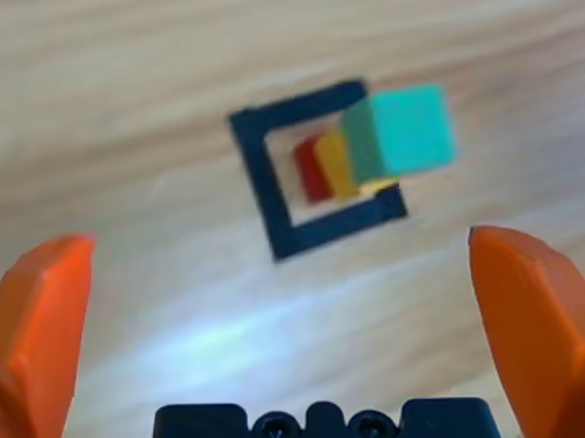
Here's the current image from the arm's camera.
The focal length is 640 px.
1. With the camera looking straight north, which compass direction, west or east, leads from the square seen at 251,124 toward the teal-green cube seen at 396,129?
east
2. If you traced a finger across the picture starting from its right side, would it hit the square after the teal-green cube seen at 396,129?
yes
